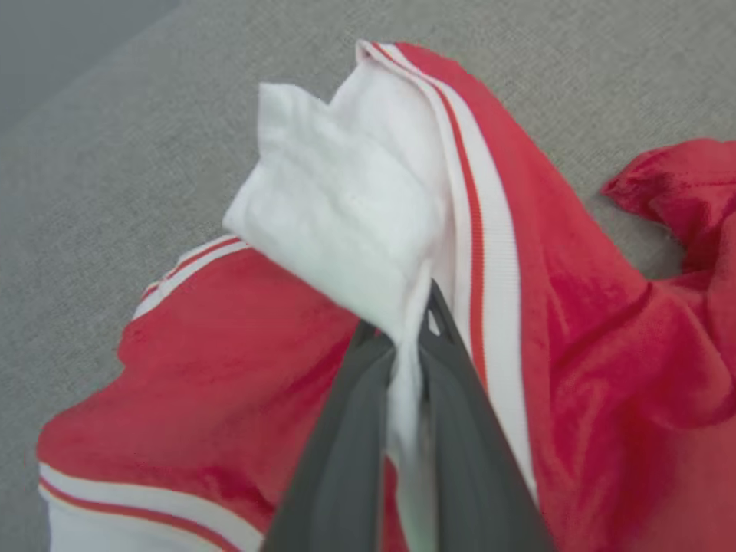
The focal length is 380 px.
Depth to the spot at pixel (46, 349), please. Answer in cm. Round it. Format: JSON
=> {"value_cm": 17}
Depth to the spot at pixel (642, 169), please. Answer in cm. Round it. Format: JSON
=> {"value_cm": 14}
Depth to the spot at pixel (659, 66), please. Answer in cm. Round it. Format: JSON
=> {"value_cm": 16}
